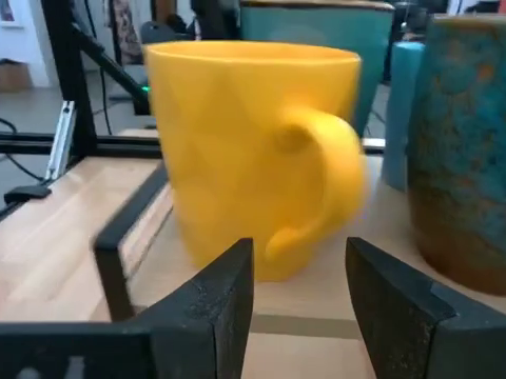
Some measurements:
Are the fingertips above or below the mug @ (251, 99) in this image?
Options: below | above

below

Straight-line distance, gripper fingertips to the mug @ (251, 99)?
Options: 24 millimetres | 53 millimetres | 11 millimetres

53 millimetres

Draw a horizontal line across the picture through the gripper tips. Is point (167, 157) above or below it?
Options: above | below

above

